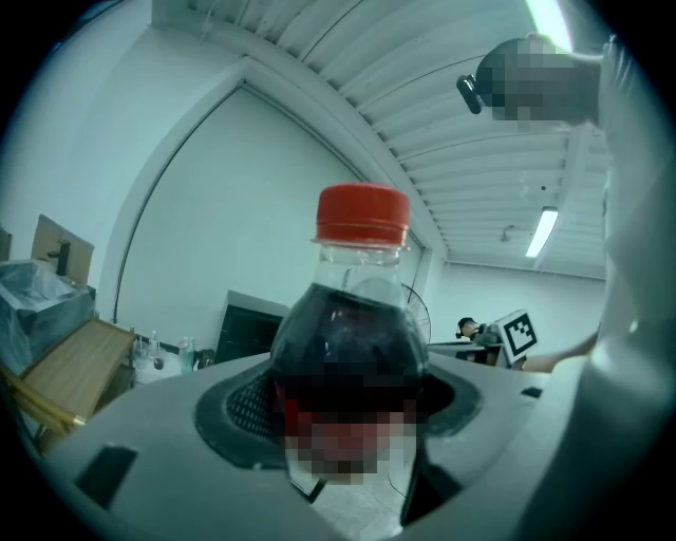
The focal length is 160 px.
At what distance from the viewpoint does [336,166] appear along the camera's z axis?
4.931 feet

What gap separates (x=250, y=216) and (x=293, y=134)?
2.855ft

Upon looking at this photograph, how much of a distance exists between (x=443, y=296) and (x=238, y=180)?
3920 millimetres

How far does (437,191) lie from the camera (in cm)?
190.8

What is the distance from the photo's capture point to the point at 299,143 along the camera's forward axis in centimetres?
121.1

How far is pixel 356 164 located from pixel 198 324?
2.11 meters

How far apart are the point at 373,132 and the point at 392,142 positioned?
241 mm

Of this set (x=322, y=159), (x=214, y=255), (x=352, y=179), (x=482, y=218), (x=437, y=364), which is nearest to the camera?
(x=437, y=364)

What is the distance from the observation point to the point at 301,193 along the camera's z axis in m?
1.29

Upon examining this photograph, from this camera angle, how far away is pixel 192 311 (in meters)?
0.84

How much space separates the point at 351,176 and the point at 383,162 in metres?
0.43

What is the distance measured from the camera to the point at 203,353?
0.84m

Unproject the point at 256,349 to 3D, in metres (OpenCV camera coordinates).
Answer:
(-0.400, 0.379, 0.670)

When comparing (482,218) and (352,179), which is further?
(482,218)

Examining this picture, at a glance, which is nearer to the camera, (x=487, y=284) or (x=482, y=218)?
(x=482, y=218)

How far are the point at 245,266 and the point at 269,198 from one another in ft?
1.85

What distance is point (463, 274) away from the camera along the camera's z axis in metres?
3.05

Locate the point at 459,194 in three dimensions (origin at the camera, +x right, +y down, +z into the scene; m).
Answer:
(1.657, -1.040, 1.764)

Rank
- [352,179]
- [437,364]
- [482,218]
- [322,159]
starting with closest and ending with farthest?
[437,364] < [322,159] < [352,179] < [482,218]

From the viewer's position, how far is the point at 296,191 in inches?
49.81

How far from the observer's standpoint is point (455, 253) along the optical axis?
321.4cm

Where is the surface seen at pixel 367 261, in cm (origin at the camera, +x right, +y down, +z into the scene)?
(1.4, -0.4, 7.8)

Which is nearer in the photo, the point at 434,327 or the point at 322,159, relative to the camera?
the point at 322,159
